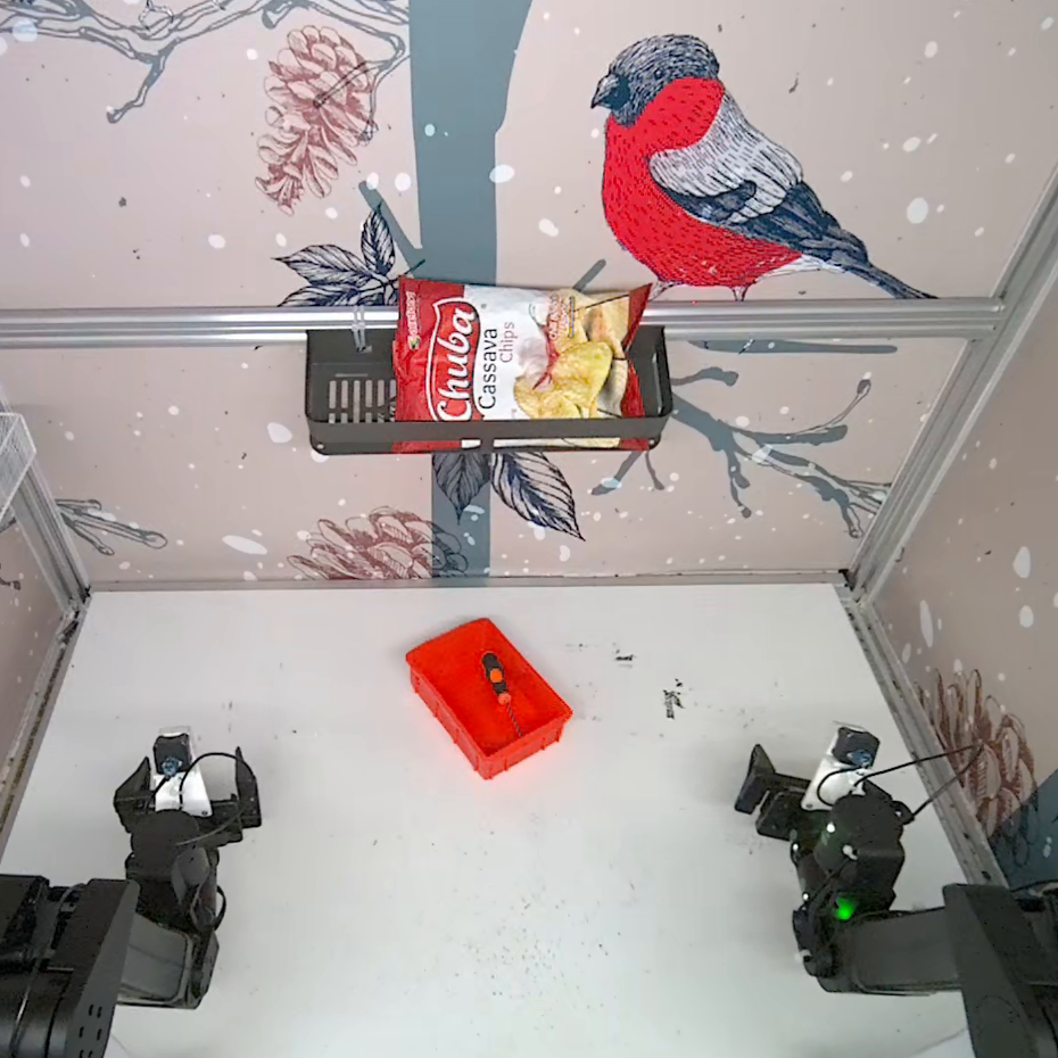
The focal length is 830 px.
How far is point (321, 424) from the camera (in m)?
0.940
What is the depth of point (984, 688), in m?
1.014
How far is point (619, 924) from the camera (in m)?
0.904
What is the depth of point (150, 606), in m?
1.252
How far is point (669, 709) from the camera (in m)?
1.091
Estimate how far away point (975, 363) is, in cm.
98.1
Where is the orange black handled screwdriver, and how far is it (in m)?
(494, 669), 1.098 m
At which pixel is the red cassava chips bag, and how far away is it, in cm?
(465, 350), 89.1 cm
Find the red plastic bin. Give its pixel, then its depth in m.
(449, 677), 1.088 m
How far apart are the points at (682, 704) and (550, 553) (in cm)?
30.5
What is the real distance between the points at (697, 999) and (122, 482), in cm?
95.9
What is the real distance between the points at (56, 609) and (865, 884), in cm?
112.2
